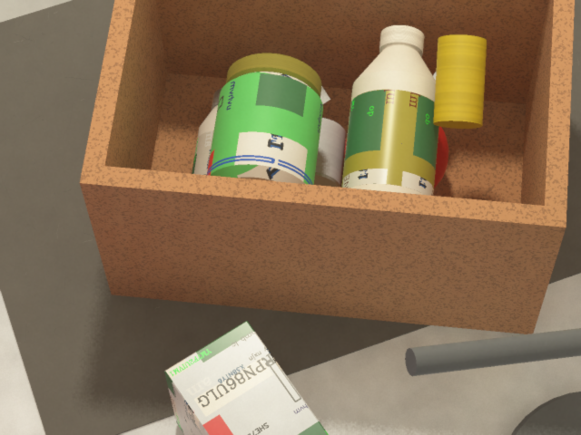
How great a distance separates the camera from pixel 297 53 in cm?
117.9

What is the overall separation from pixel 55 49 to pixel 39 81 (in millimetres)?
31

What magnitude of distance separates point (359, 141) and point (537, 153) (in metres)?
0.119

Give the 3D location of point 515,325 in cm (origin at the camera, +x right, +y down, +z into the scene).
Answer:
(15.6, 7.5, 111.4)

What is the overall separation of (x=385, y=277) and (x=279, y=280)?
0.245 feet

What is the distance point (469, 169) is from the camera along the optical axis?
3.878 feet

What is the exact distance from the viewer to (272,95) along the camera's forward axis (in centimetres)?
105.1

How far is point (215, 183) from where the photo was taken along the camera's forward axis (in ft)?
3.251

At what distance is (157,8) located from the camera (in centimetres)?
114.6

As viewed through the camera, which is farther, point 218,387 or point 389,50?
point 389,50

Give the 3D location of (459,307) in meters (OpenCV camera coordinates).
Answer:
(0.116, 0.062, 1.097)

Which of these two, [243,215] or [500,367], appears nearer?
[243,215]

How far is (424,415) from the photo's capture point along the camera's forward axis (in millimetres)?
1101

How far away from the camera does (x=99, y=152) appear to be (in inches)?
39.45

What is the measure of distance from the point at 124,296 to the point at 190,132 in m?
0.140

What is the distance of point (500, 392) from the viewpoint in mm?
1108

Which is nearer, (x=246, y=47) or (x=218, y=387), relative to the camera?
(x=218, y=387)

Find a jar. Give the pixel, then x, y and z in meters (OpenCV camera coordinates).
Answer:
(268, 120), at (-0.014, -0.063, 1.042)
